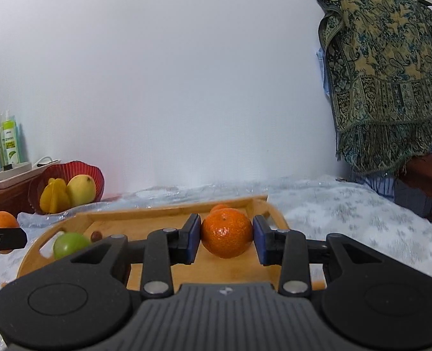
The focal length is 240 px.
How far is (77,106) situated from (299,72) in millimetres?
729

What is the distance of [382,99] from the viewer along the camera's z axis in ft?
1.808

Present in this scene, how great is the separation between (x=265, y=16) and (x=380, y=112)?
0.458 metres

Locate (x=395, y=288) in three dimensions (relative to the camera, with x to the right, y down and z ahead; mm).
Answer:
(49, 33, 47)

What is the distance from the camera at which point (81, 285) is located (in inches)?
2.14

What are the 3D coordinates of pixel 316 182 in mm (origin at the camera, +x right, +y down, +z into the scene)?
(246, 19, 551)

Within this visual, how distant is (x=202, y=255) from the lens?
29.2 centimetres

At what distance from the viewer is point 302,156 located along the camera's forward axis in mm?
719

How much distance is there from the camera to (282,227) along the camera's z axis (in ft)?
0.872

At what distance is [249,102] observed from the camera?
681 mm

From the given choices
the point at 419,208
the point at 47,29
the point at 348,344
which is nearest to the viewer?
the point at 348,344

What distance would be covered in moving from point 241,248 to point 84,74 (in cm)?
78.7

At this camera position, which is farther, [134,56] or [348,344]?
[134,56]

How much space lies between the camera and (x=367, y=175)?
0.563 meters

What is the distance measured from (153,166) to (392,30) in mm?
931

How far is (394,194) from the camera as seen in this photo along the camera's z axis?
0.562 meters

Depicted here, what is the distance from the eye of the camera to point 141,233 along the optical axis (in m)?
0.367

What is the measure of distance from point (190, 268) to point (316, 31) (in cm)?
75.9

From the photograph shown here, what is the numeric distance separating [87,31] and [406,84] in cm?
107.2

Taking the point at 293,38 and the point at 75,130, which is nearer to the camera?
the point at 293,38

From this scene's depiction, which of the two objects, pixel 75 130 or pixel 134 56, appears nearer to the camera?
pixel 134 56

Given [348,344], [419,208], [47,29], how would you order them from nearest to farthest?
[348,344], [419,208], [47,29]

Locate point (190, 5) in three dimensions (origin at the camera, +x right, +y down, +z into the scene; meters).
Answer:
(-0.088, -0.525, 0.604)
